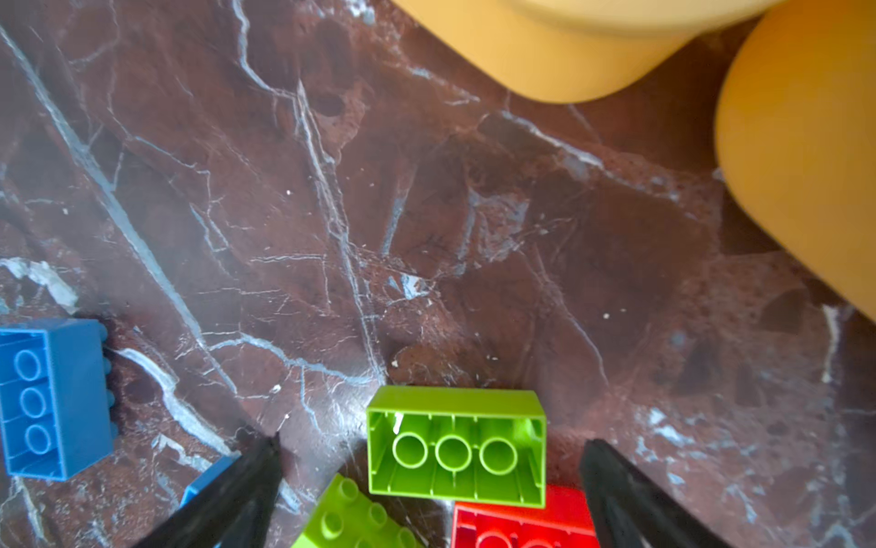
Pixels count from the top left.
For someone opposite the camera, to bring the green brick near x=457, y=444 closer to the blue brick near x=62, y=392, should I say move it to your left or right?
right

From the camera's view, would pushing the green brick near x=457, y=444 on its left side make it slide toward the blue brick near x=62, y=392?
no

